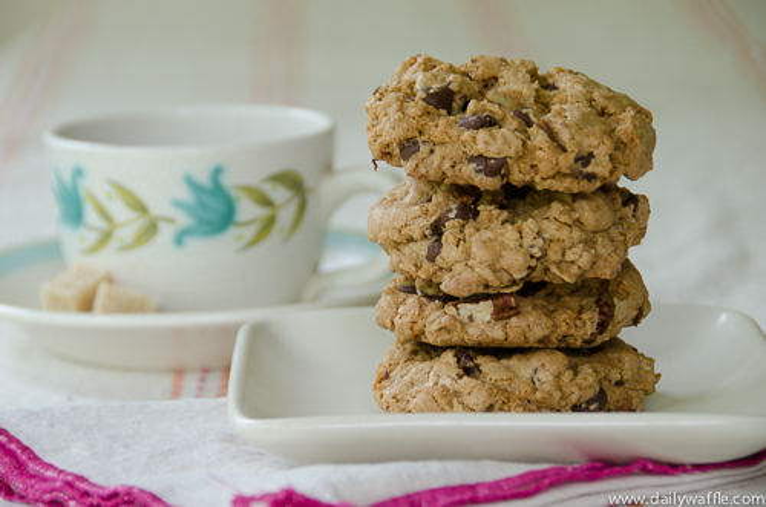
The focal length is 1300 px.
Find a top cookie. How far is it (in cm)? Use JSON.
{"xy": [507, 126], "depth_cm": 31.2}
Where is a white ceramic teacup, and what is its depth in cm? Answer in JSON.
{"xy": [206, 204], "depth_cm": 40.2}
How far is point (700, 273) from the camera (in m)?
0.48
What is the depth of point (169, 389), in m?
0.39
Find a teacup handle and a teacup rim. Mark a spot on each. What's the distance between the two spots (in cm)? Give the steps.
Teacup handle: pixel (330, 202), depth ≈ 42.8 cm
Teacup rim: pixel (91, 144), depth ≈ 40.2 cm
Difference across the image ≈ 7.5 cm
Depth difference = 42.8 − 40.2 = 2.6 cm
Total distance = √(difference across the image² + depth difference²) = √(7.5² + 2.6²) = 7.9 cm
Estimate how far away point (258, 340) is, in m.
0.36
